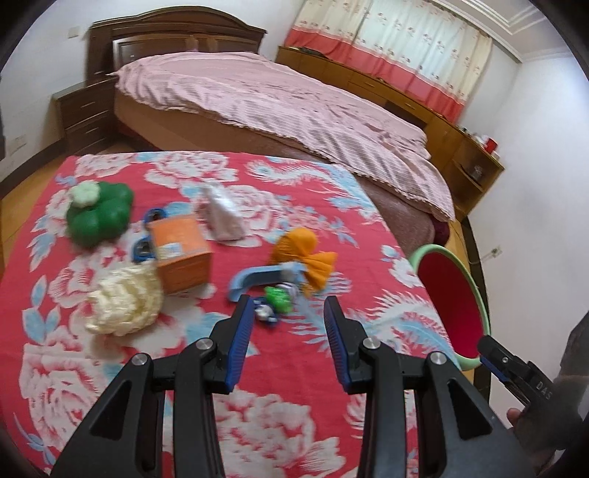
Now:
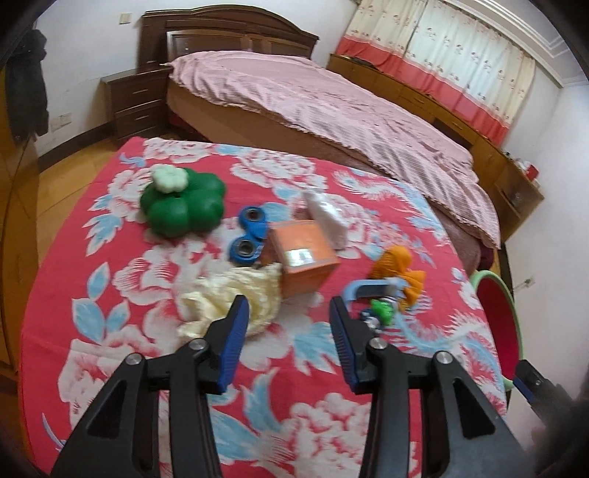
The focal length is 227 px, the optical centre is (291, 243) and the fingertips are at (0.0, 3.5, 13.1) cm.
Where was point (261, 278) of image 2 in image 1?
[138, 273]
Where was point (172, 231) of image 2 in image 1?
[87, 241]
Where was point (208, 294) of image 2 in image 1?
[105, 292]
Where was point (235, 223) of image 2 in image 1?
[140, 226]
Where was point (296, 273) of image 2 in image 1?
[166, 265]
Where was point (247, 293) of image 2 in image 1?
[129, 288]
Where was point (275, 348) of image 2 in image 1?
[168, 338]
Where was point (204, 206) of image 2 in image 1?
[111, 215]
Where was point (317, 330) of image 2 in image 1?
[208, 320]
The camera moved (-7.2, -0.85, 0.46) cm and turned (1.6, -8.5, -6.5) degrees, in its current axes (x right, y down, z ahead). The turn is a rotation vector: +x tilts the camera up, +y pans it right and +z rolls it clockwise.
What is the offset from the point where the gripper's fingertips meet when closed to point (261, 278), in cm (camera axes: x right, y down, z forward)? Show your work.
In image 1: (138, 273)
Lens distortion: too large to triangulate
Estimated depth ≈ 14.7 cm
Right of the camera = (x - centre x) × depth / focal length = (261 - 291) × 14.7 / 227 = -1.9 cm
Down from the camera = (y - centre y) × depth / focal length = (278 - 243) × 14.7 / 227 = 2.3 cm
Offset = (right, down, depth) - fingertips = (-1.9, 2.3, 14.7) - (0.0, 3.5, 13.1) = (-1.9, -1.2, 1.6) cm
Between the fingers? no
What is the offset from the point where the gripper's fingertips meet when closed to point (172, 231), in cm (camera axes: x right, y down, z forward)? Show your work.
In image 1: (87, 241)
Lens distortion: too large to triangulate
Estimated depth ≈ 18.4 cm
Right of the camera ≈ -10.7 cm
Down from the camera ≈ -1.1 cm
Offset = (right, down, depth) - fingertips = (-10.7, -1.1, 18.4) - (0.0, 3.5, 13.1) = (-10.7, -4.6, 5.3) cm
Between the fingers? no
